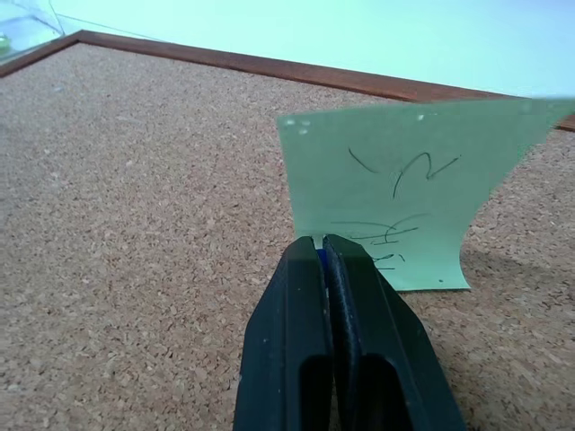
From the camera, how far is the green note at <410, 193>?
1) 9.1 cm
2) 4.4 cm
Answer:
1
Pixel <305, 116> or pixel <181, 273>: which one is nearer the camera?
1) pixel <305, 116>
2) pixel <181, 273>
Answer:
1
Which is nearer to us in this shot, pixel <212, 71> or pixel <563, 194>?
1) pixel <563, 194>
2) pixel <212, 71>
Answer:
1
